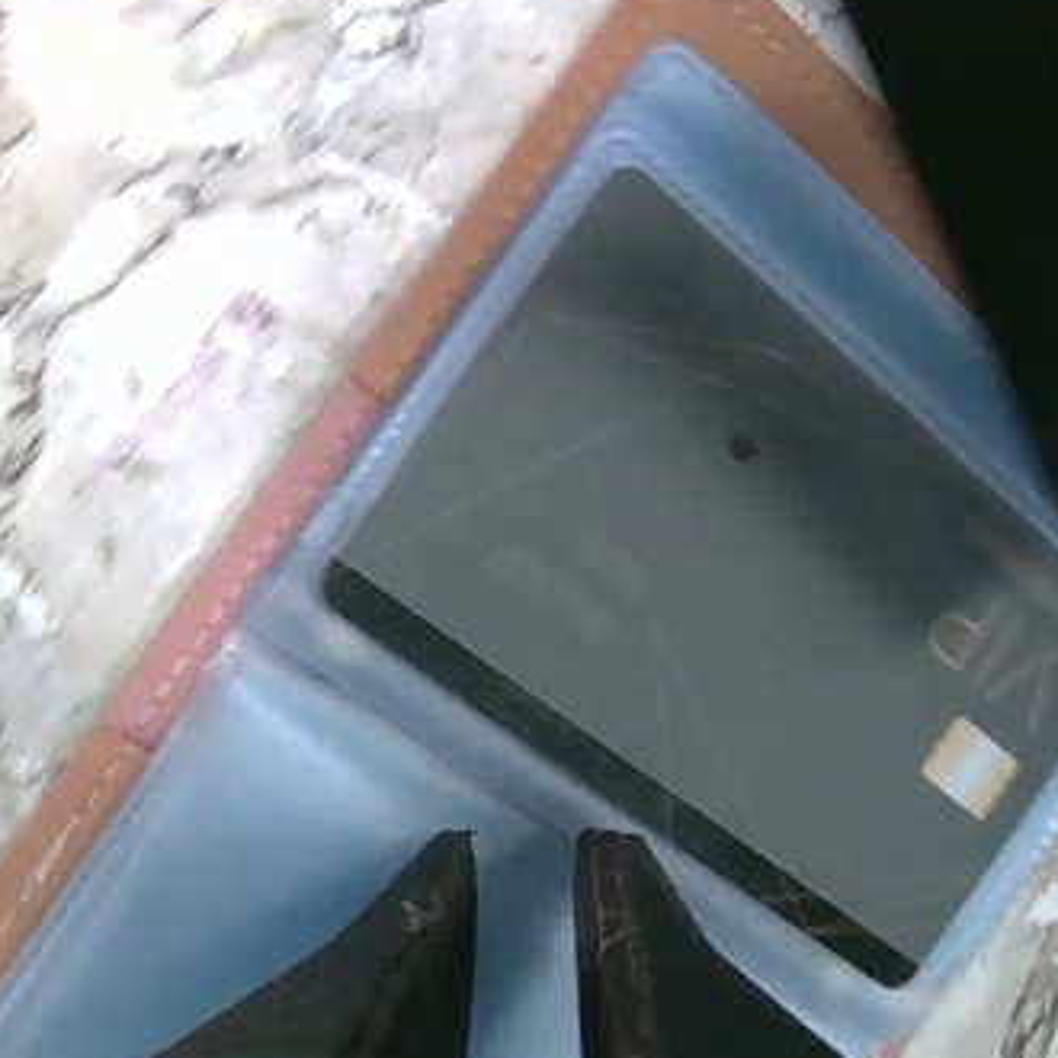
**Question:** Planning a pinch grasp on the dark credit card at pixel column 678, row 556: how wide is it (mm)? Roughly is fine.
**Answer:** 57

